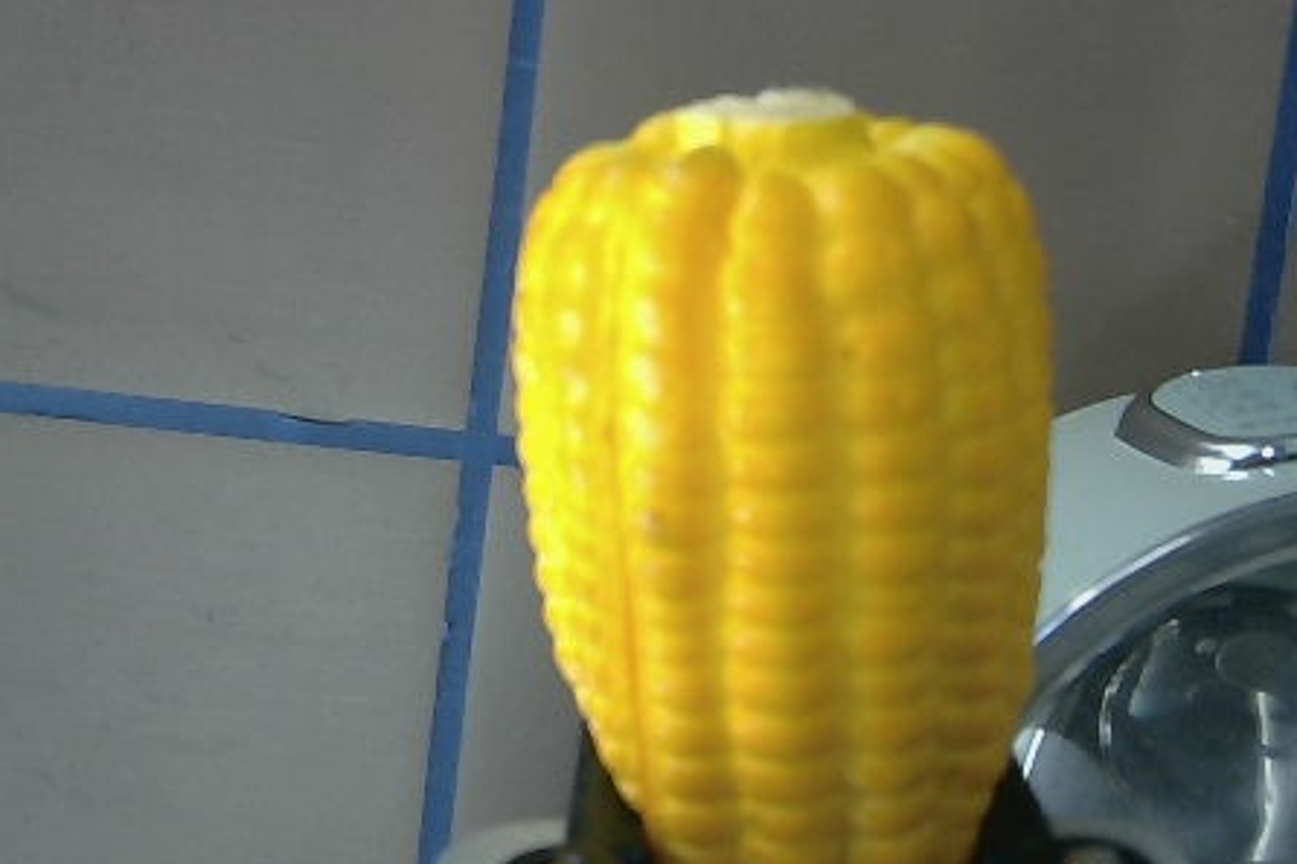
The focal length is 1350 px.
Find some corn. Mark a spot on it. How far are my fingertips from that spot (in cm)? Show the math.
Where the fingertips would meet: pixel (780, 761), depth ≈ 16.0 cm
Corn: pixel (780, 318), depth ≈ 10.9 cm
Forward = object depth - fingertip depth = 10.9 - 16.0 = -5.1 cm
Right of the fingertips ≈ -0.4 cm
Down from the fingertips ≈ -5.5 cm
Distance = √(forward² + right² + down²) = √((-5.1)² + (-0.4)² + (-5.5)²) = 7.5 cm
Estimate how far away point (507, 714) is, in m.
0.433
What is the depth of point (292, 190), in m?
0.420
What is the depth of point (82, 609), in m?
0.429
